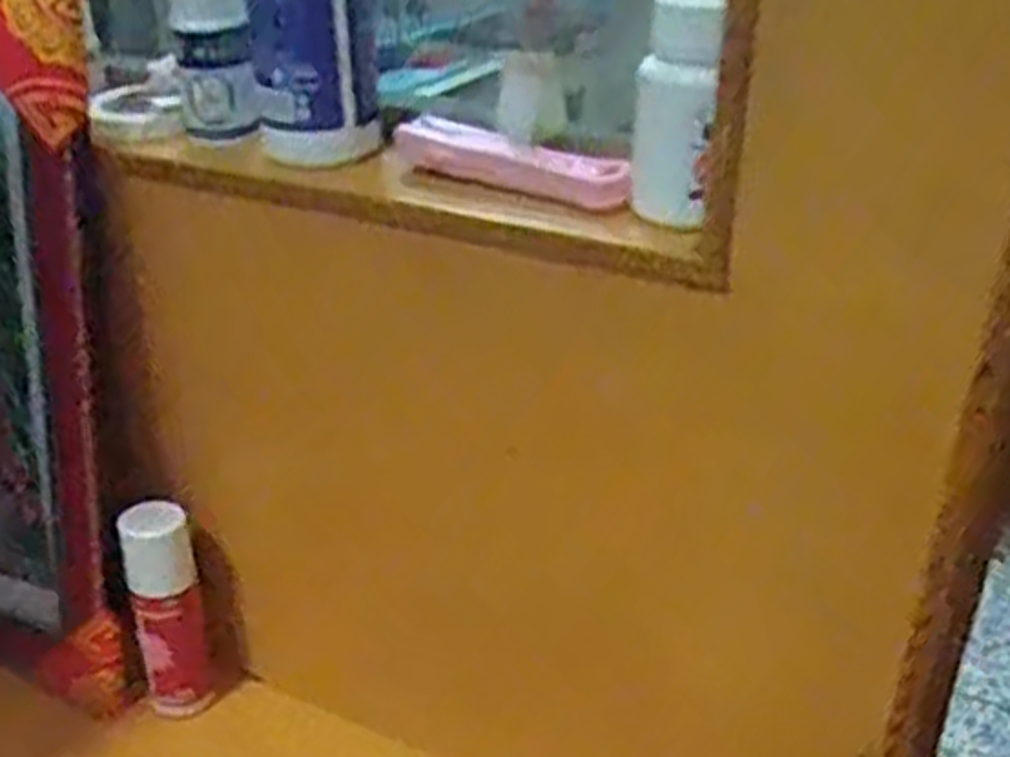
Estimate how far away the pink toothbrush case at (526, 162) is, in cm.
47.4
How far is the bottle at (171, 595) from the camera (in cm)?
62.8
